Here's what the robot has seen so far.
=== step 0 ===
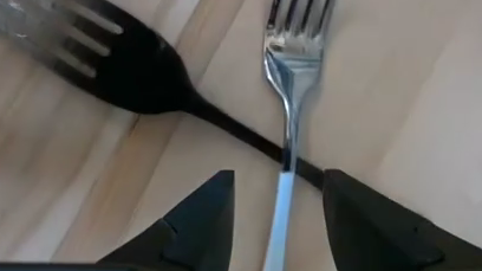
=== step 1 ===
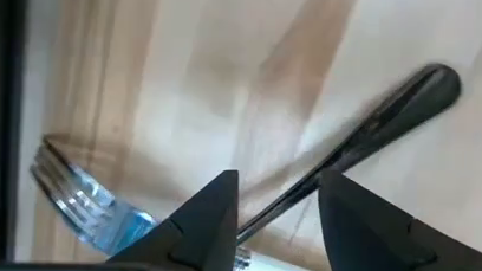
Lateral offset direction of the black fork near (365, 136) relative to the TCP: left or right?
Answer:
Right.
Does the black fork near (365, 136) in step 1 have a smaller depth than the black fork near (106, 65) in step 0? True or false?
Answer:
False.
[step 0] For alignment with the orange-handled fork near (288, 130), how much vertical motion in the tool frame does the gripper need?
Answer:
Up by 0.9 centimetres.
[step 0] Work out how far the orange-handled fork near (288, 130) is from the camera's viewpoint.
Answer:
About 12.8 centimetres.
